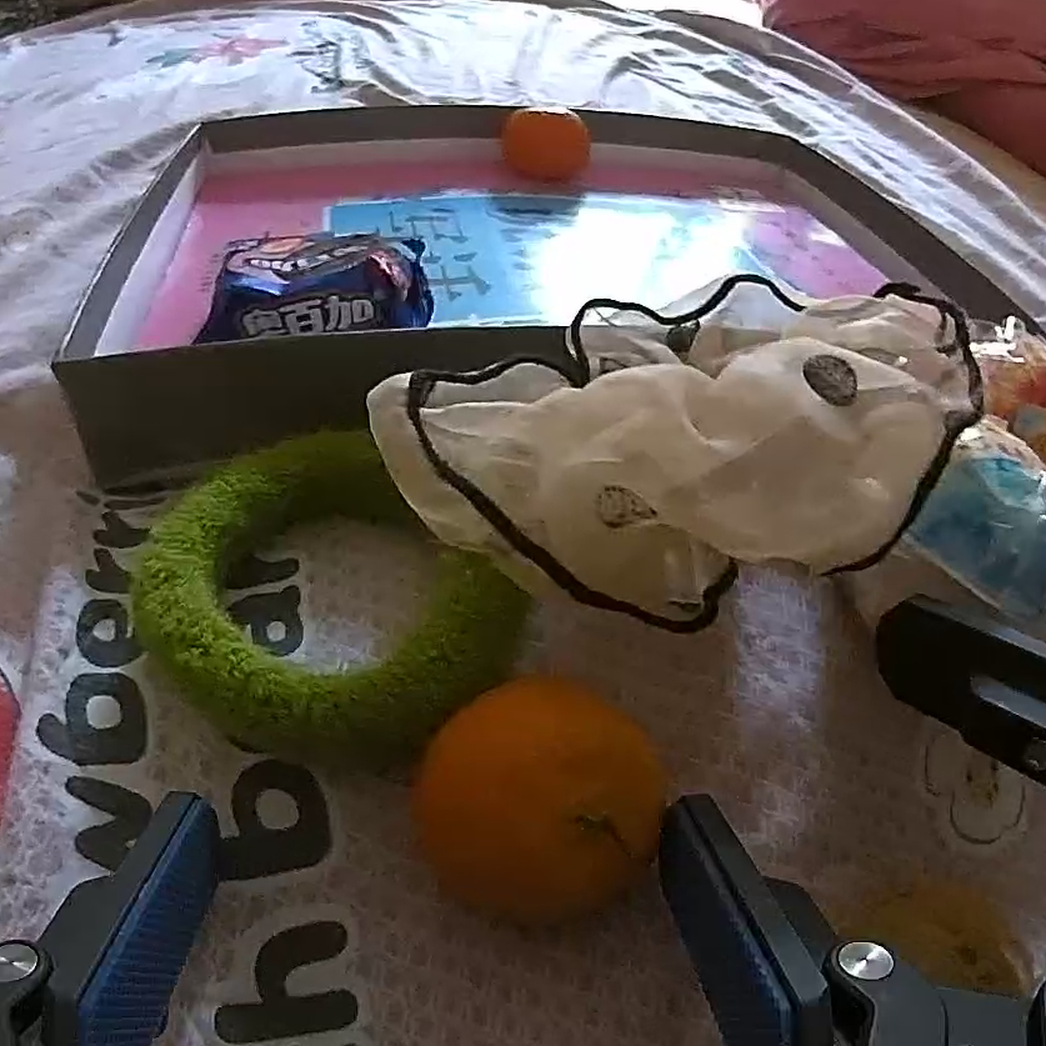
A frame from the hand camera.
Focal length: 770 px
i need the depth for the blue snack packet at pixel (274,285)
Approximately 17.8 centimeters
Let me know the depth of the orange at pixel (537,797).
Approximately 10.5 centimeters
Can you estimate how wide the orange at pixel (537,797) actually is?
Approximately 3.6 centimeters
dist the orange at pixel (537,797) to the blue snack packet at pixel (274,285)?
Approximately 14.1 centimeters
